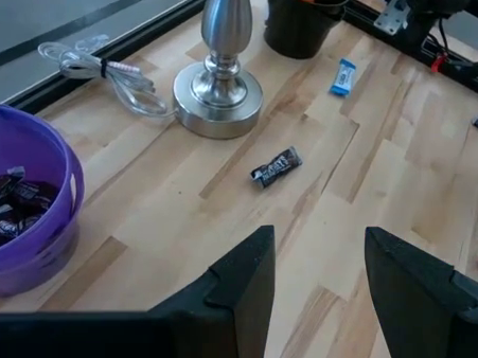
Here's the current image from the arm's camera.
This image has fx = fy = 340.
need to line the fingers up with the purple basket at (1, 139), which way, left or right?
Left.

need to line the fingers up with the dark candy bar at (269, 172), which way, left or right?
Left.

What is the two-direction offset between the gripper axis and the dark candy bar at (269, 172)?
Left 38 mm, down 87 mm.

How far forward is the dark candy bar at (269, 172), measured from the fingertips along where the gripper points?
330 mm.

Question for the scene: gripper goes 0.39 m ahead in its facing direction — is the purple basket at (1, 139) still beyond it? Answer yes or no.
No.

